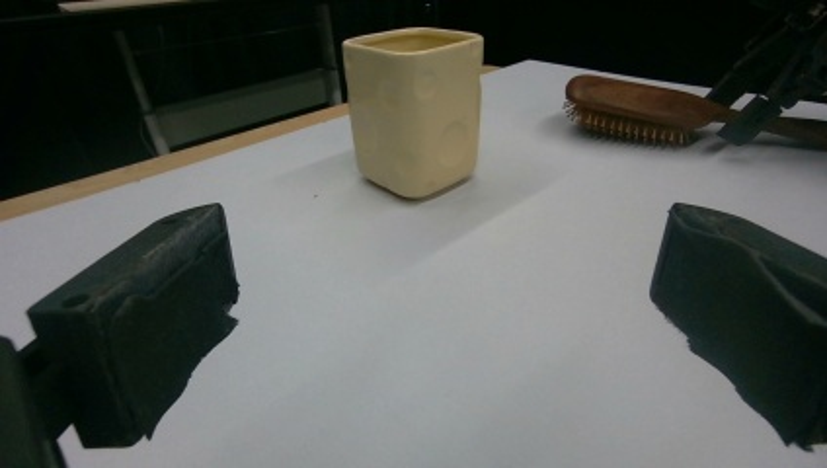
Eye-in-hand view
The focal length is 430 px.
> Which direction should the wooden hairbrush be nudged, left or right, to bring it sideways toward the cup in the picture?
Left.
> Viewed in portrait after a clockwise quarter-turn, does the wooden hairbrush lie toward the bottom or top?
Bottom.
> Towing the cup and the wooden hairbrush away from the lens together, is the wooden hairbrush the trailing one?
No.
